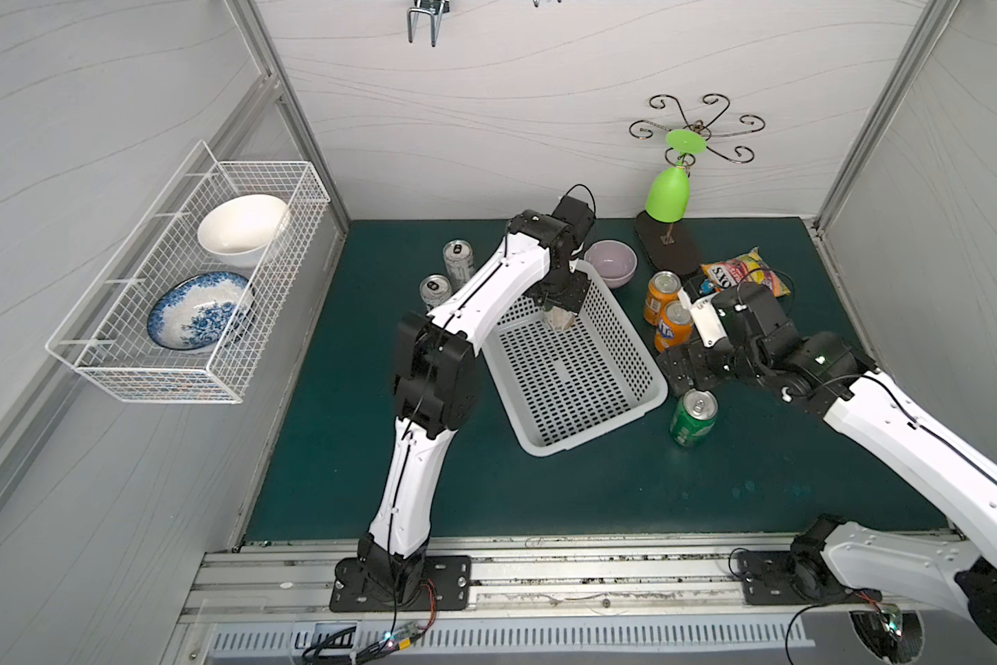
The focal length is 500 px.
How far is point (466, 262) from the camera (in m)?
0.99
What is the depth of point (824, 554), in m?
0.64
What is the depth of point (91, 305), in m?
0.59
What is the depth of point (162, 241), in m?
0.66
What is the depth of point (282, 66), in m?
0.95
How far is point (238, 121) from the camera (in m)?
0.84
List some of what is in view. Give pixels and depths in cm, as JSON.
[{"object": "orange Fanta can", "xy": [663, 286], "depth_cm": 99.0}, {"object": "orange Schweppes can", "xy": [672, 331], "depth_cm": 93.8}, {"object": "white perforated plastic basket", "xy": [568, 379], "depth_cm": 96.7}, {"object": "green soda can", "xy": [694, 416], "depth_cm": 81.2}, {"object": "dark oval stand base", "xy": [667, 247], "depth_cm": 118.6}, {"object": "pink ceramic cup", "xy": [617, 262], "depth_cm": 113.0}]
